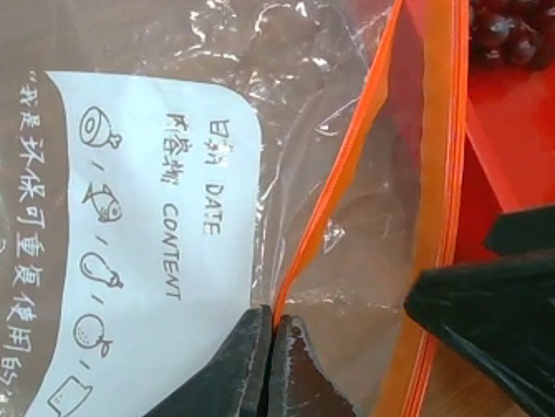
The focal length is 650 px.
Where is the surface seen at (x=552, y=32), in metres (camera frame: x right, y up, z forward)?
(0.185, 0.119, 0.427)

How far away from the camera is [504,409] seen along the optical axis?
1.304 feet

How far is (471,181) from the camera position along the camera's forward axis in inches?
14.10

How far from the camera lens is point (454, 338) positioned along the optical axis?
154mm

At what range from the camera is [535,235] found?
0.712 ft

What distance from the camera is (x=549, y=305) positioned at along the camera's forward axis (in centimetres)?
14.0

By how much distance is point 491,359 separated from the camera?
0.492 feet

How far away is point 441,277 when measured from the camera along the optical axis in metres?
0.15

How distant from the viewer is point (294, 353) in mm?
114

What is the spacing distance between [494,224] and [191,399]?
0.534 feet

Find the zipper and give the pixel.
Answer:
(328, 194)

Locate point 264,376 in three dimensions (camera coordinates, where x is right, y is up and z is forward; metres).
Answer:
(-0.002, -0.028, 0.105)
